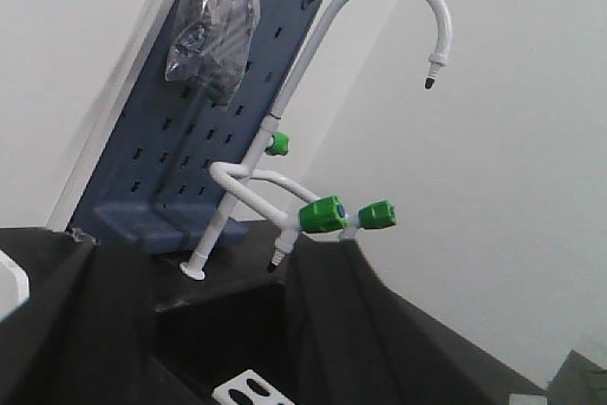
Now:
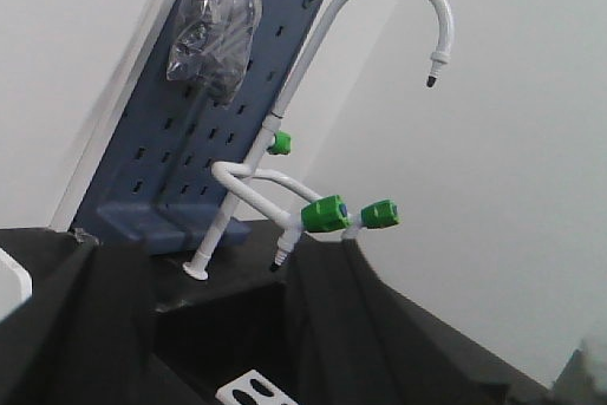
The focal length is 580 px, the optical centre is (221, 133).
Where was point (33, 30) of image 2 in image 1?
[32, 29]
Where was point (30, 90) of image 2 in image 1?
[28, 89]
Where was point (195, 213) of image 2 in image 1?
[193, 213]
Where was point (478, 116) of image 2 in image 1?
[476, 118]
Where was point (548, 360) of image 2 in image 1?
[543, 360]
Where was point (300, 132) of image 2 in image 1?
[298, 133]
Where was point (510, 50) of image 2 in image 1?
[508, 52]
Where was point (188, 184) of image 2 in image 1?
[186, 184]
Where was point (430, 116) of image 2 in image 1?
[428, 117]
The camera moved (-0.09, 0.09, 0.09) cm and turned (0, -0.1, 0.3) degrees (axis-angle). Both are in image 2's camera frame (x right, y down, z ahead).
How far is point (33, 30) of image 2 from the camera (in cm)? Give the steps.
In image 1: (32, 29)
Lens distortion: small
With the camera's turn undone = (32, 29) rotated by (0, 0.1, -0.3) degrees = (33, 30)
Shift in x = 33 − 33 = 0 px, too small to triangulate
Depth by eye ≈ 65.8 cm
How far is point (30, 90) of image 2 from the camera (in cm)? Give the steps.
In image 1: (28, 89)
Lens distortion: small
With the camera's turn undone = (28, 89) rotated by (0, 0.1, -0.3) degrees = (29, 90)
Shift in x = 29 − 30 = -1 px, too small to triangulate
Depth by eye ≈ 69.5 cm
